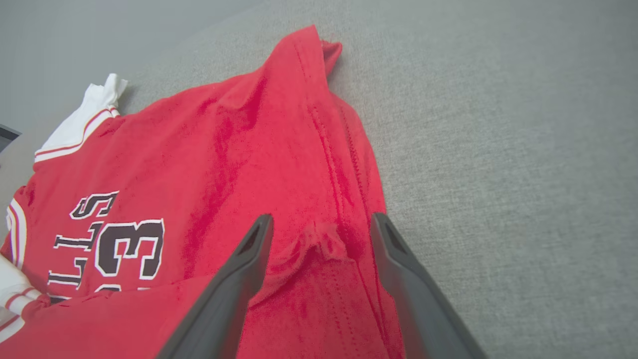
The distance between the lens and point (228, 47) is 0.255 meters.
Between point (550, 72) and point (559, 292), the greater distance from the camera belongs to point (550, 72).
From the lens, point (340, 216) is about 0.127 meters away.
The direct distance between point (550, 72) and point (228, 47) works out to 0.270 meters.
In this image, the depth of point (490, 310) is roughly 0.100 meters.
